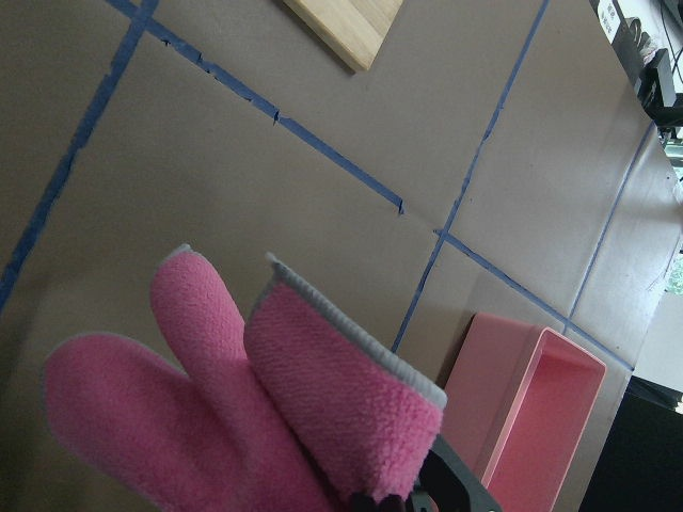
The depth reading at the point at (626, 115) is 33.2 inches.
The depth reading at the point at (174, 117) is 14.8 inches.
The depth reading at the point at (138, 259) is 15.1 inches.
